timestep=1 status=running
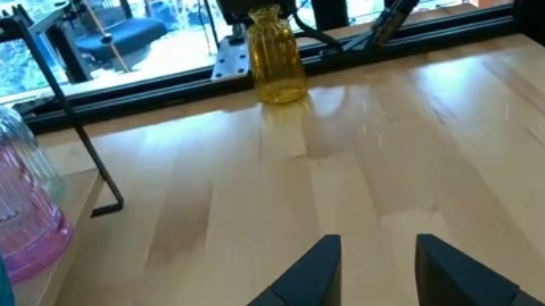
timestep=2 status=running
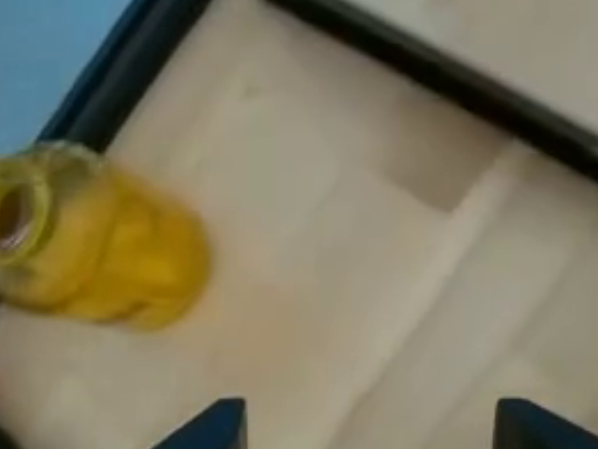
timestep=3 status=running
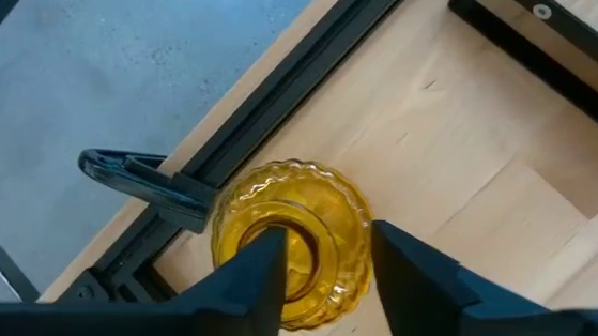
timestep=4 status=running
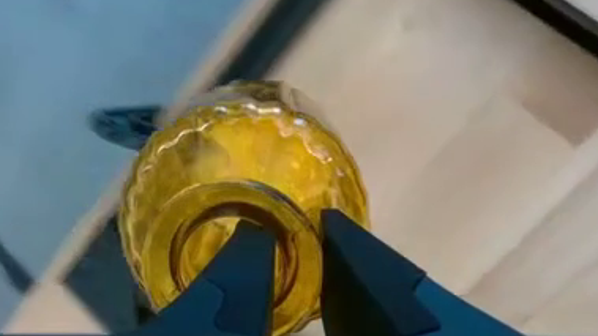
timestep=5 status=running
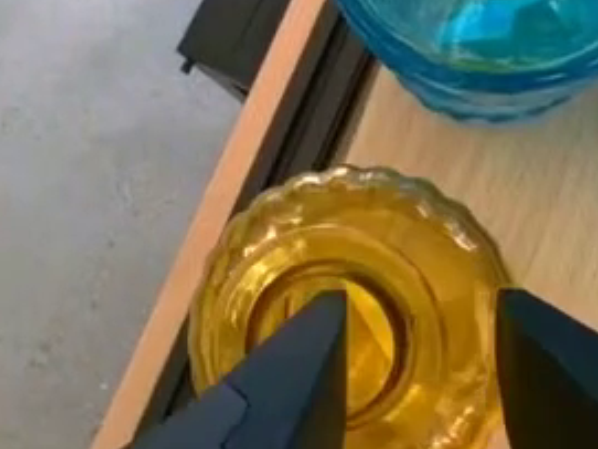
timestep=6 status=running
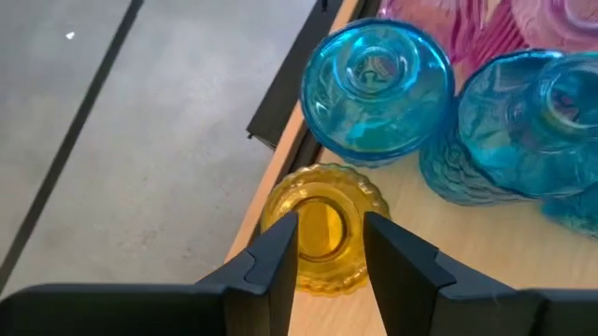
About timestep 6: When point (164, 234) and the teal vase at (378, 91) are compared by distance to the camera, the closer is the teal vase at (378, 91).
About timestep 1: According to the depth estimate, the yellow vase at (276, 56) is 51 cm from the camera.
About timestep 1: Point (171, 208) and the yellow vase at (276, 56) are 21 cm apart.
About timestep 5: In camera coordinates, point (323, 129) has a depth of 22 cm.
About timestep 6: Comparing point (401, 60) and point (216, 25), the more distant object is point (216, 25).
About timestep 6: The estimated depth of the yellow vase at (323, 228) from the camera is 11 cm.
